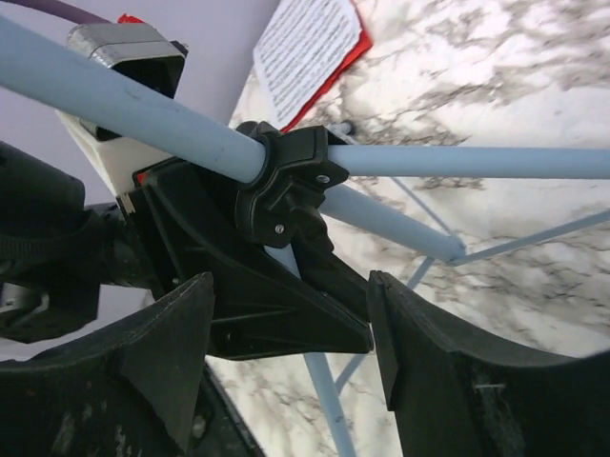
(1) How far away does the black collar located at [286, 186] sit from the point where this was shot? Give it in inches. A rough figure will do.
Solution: 6 in.
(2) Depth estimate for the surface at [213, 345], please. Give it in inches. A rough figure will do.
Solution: 8 in.
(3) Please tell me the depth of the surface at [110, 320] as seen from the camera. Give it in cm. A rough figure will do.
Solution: 81 cm.
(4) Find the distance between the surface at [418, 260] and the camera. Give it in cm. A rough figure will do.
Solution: 36 cm.
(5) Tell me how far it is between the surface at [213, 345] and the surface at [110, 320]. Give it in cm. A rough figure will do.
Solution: 74 cm.
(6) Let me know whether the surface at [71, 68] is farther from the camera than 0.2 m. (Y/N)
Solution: N.
